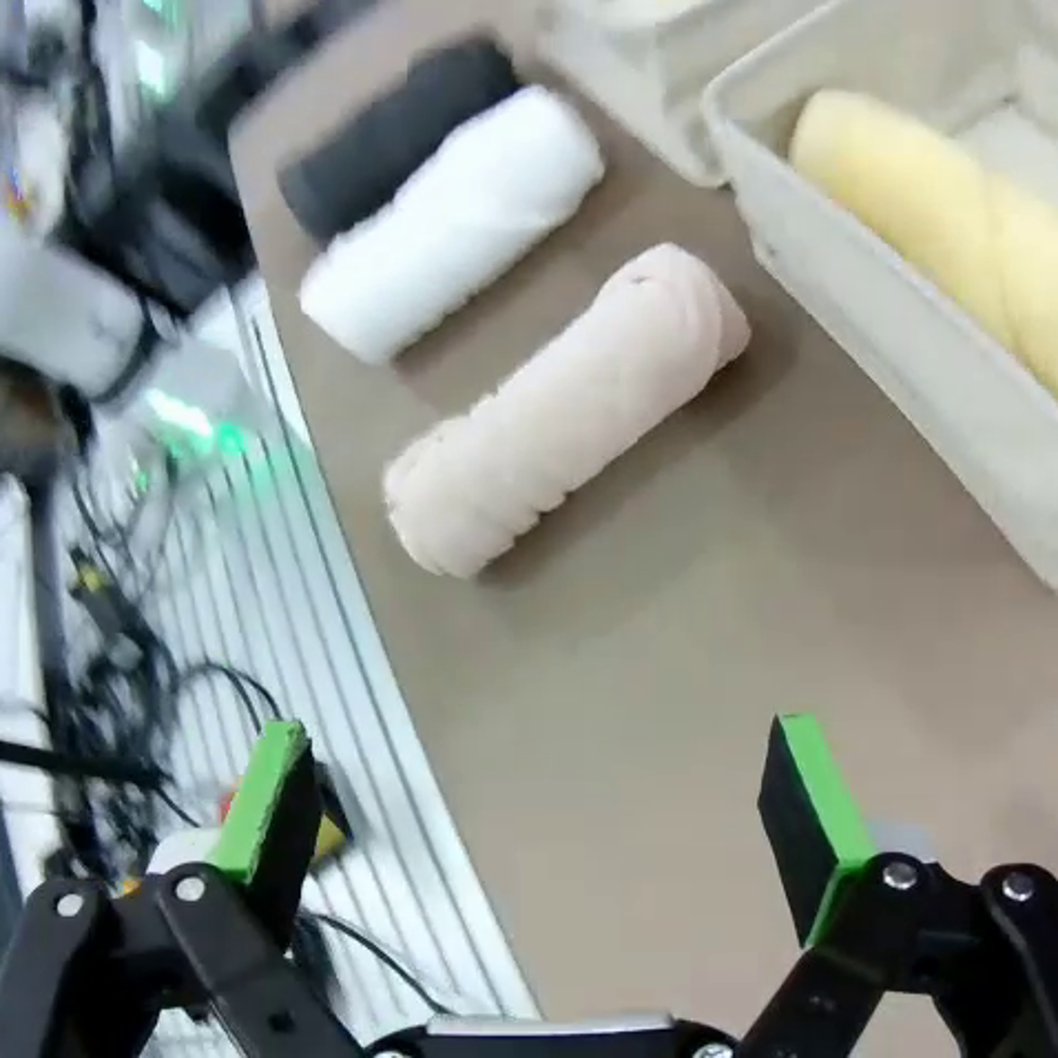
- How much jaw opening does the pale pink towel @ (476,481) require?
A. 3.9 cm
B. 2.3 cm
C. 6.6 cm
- C. 6.6 cm
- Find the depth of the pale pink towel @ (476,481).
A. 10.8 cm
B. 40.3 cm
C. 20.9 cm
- B. 40.3 cm
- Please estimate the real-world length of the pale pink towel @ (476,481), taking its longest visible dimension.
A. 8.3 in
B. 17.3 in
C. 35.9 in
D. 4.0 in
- A. 8.3 in
